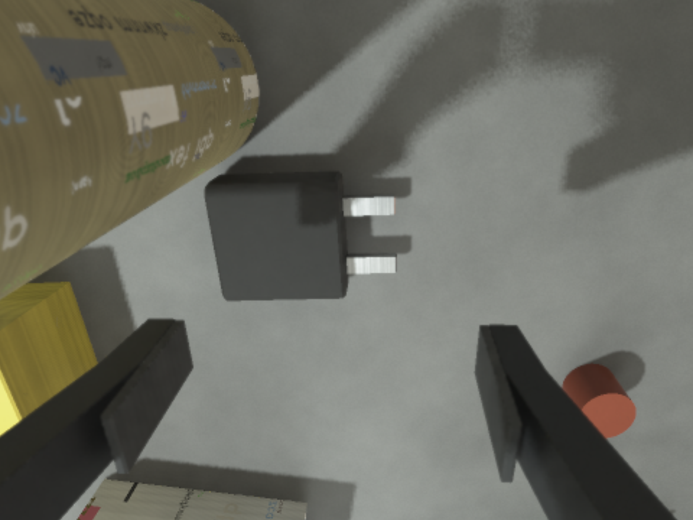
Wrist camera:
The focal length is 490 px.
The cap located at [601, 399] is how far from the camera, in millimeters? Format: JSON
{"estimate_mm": 182}
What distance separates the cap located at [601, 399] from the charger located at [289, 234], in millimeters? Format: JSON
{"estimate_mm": 134}
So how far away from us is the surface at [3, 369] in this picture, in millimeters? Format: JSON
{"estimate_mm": 169}
